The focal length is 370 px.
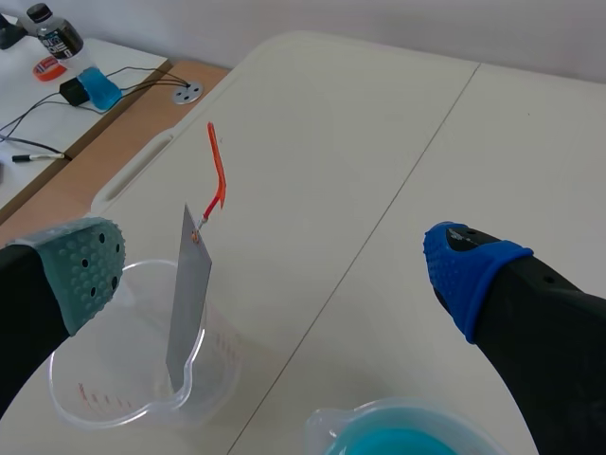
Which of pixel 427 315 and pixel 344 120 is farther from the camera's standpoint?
pixel 344 120

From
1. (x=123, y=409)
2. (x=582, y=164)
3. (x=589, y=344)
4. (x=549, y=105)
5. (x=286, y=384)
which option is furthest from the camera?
(x=549, y=105)

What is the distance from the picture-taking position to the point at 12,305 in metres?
0.075

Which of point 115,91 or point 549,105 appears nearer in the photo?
point 549,105

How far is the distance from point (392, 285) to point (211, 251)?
16.3 centimetres

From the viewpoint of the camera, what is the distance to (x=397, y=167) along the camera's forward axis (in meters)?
0.346

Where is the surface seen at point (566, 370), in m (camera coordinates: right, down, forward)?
(0.047, 0.027, 0.067)

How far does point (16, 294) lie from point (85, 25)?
1.302m

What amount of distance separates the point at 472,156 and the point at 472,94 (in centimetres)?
8.3

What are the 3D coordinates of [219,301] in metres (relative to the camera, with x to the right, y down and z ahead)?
(-0.075, 0.064, 0.311)

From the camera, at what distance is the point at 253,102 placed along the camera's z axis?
43.6cm

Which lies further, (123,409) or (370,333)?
(370,333)

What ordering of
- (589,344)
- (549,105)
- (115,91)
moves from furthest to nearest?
(115,91)
(549,105)
(589,344)

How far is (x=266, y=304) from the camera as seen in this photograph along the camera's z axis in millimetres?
300

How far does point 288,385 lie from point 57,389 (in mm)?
141

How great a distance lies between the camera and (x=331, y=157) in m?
0.369

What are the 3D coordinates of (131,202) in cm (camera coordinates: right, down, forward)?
(-18.5, -2.4, 38.4)

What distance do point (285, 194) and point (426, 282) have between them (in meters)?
0.152

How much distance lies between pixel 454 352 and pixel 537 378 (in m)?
0.195

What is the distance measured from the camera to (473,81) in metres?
0.382

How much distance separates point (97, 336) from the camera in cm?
23.5

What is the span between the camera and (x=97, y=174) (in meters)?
0.762

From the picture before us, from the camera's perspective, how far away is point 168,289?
0.251 metres
